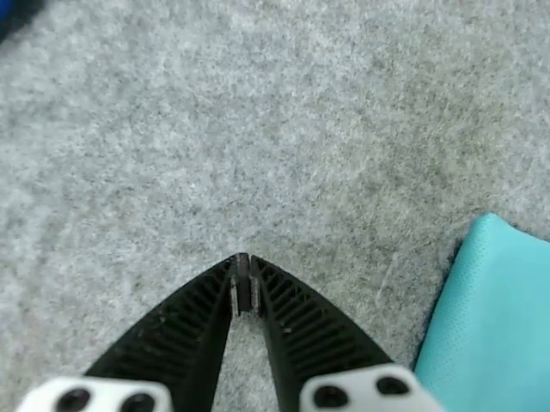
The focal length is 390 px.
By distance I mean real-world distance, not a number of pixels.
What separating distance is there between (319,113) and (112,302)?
9.6cm

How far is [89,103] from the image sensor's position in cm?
12.8

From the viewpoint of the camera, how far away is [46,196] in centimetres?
12.7

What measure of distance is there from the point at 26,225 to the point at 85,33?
0.07 m

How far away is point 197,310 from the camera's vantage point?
0.10 meters

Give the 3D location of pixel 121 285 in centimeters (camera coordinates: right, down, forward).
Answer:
(-4.8, 2.8, 13.0)

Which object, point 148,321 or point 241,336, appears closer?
point 148,321

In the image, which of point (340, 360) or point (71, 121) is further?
point (71, 121)

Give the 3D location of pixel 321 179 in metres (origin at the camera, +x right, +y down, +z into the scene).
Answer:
(0.020, -0.008, 0.140)

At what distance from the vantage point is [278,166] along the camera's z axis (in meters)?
0.14

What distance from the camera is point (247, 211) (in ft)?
0.45

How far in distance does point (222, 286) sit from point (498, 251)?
10.1 cm

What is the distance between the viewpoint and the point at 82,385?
0.241 feet

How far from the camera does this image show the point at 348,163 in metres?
0.14

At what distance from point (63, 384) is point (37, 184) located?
0.07 m

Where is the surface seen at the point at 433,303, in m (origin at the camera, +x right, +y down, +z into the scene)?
(0.063, 0.038, 0.146)

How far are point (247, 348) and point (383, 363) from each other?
0.216 ft

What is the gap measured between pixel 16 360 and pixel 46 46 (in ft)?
0.34

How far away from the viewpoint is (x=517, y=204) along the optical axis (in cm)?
15.0

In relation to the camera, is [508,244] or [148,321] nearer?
[148,321]

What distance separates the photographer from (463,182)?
14.7 centimetres
